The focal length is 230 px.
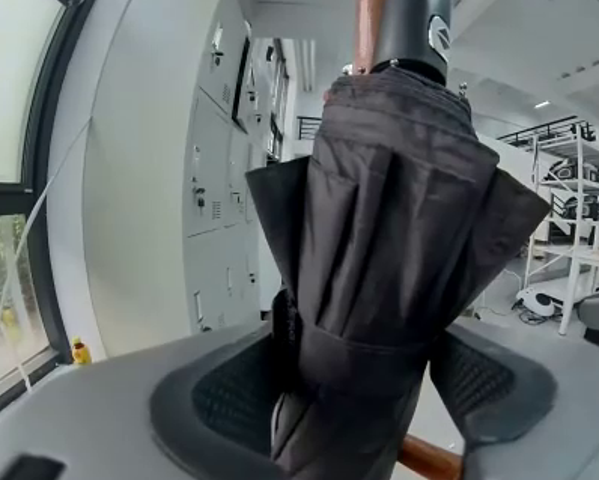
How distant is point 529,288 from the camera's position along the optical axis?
1642 millimetres

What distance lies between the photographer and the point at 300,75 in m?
5.422

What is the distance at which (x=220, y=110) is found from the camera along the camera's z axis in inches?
29.89

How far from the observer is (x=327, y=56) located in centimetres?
479.3

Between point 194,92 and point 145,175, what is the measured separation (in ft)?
0.903

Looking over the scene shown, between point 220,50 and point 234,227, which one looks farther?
point 234,227

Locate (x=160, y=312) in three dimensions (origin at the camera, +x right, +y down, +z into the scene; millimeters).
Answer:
(-435, 226, 680)

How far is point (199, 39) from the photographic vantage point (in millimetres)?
540

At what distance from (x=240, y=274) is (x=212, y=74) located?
867 millimetres

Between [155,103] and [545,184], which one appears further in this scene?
[545,184]

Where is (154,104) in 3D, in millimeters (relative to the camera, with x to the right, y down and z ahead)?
(-453, -380, 582)

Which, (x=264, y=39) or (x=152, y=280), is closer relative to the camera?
(x=152, y=280)

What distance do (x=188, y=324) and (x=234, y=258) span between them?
428 millimetres

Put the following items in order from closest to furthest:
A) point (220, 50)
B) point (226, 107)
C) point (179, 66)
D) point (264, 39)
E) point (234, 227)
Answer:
point (179, 66), point (220, 50), point (226, 107), point (234, 227), point (264, 39)

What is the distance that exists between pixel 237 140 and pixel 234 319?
2.640 ft

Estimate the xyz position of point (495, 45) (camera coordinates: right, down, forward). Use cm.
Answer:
(192.5, -202.1, 126.1)

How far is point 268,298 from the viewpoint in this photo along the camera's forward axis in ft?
5.991

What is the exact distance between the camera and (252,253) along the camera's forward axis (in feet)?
4.425

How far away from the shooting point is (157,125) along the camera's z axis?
23.28 inches

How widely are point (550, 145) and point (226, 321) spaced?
3.255 m

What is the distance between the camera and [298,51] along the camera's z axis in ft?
14.959

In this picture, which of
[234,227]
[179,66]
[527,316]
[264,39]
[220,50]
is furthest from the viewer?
[264,39]

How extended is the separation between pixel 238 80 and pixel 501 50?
2727 mm
